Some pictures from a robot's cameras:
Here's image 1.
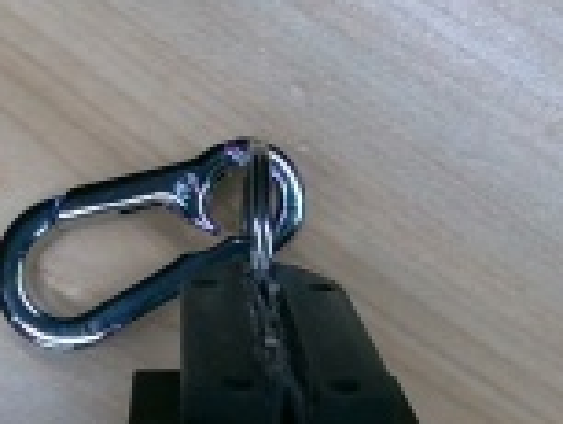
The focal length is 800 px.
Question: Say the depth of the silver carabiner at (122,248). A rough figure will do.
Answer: Approx. 124 mm.

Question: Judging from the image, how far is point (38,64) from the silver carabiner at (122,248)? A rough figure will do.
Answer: Approx. 31 mm.

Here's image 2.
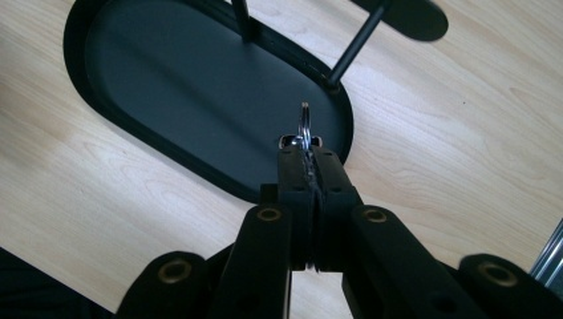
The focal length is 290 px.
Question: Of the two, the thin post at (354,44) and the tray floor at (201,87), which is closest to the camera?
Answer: The thin post.

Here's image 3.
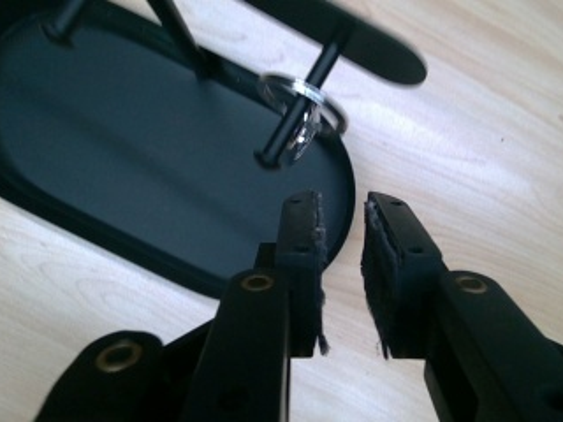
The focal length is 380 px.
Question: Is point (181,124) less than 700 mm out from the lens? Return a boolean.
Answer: True

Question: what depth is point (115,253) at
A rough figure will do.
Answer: Approx. 295 mm.

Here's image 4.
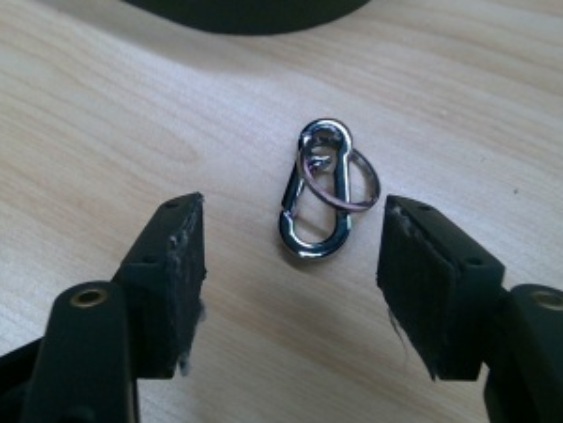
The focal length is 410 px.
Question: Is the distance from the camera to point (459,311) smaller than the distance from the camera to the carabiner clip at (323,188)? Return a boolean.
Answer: True

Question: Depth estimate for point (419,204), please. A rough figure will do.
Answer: Approx. 97 mm.

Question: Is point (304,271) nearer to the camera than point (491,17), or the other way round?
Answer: Point (304,271).

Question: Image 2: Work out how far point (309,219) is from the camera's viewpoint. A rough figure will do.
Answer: Approx. 82 mm.

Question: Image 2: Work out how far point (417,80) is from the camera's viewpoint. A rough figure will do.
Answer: Approx. 303 mm.

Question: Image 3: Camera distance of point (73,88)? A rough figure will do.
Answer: Approx. 295 mm.

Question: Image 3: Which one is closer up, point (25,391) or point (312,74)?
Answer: Point (312,74).

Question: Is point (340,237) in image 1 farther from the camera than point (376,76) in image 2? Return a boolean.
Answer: False

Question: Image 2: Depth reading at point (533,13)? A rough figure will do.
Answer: Approx. 304 mm.

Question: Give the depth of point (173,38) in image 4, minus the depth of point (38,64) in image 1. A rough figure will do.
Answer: 30 mm.

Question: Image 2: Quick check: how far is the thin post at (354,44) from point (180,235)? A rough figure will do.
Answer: Approx. 262 mm.

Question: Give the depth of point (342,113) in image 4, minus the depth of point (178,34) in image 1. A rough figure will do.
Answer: 22 mm.

